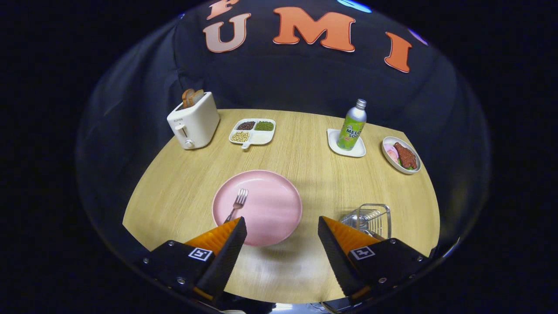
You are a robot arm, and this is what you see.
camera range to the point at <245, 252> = 0.24m
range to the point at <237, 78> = 0.58m
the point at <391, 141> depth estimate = 0.45m
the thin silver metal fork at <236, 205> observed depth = 0.31m
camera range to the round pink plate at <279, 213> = 0.30m
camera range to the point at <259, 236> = 0.26m
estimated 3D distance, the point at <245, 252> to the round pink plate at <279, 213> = 0.13m
